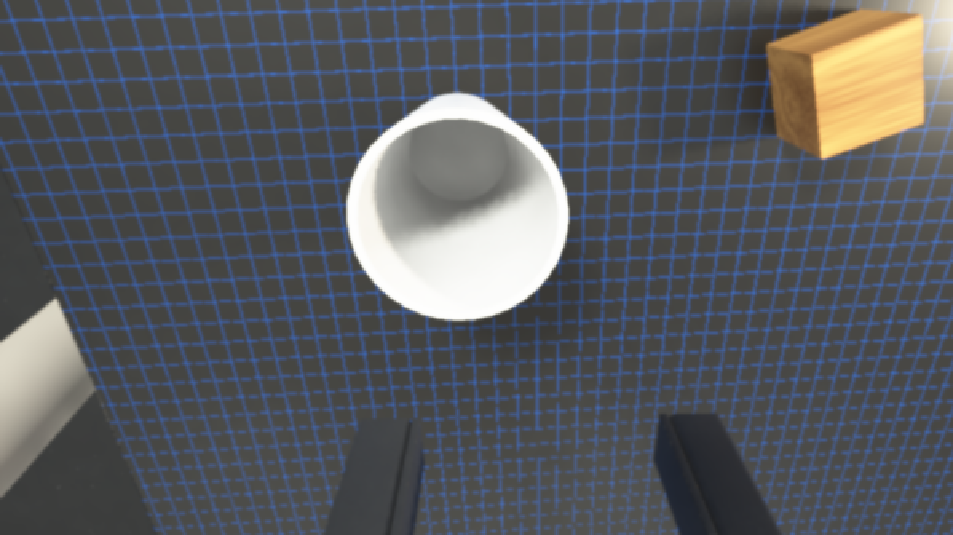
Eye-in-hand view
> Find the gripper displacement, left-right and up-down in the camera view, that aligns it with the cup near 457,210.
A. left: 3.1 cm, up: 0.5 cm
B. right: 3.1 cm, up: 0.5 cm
A. left: 3.1 cm, up: 0.5 cm
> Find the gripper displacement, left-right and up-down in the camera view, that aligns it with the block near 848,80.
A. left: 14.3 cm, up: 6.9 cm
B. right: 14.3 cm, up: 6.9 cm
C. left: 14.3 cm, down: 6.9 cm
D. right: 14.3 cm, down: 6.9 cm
B. right: 14.3 cm, up: 6.9 cm
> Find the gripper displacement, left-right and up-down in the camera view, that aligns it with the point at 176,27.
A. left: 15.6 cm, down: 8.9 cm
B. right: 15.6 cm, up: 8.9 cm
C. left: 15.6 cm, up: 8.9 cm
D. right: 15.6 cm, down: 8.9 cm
C. left: 15.6 cm, up: 8.9 cm
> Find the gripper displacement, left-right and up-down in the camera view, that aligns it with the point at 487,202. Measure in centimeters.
Left: 1.5 cm, up: 0.9 cm.
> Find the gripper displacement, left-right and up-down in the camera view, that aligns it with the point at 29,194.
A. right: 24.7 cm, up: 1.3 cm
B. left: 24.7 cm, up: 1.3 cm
B. left: 24.7 cm, up: 1.3 cm
